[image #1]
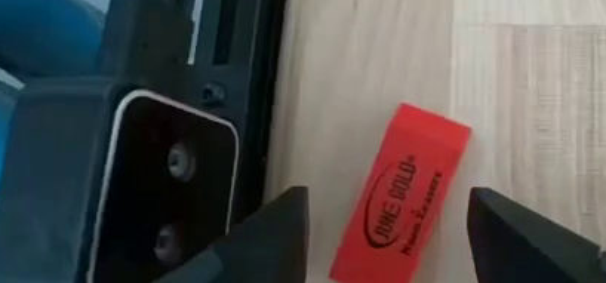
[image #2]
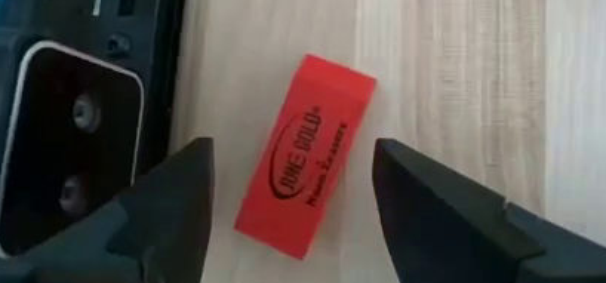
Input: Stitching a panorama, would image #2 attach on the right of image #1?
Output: Yes.
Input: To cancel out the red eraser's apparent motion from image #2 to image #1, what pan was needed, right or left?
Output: Right.
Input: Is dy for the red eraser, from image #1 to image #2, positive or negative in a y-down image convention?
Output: Negative.
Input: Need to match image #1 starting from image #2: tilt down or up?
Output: Up.
